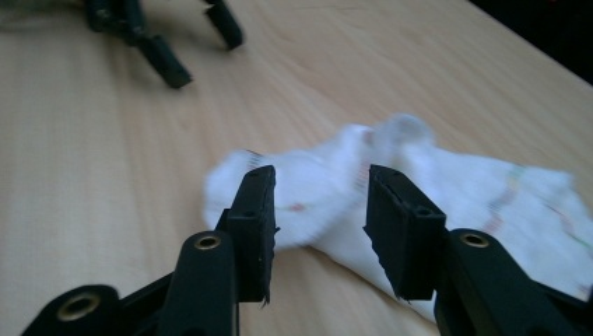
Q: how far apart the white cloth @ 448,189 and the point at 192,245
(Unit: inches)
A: roughly 8.0 in
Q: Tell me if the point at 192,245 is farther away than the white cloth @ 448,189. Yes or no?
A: no
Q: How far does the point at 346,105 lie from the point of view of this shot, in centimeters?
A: roughly 27.2 cm
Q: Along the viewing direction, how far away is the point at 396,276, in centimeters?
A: roughly 7.7 cm
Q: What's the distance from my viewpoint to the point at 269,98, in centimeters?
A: roughly 26.0 cm
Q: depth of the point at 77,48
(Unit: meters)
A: roughly 0.261 m
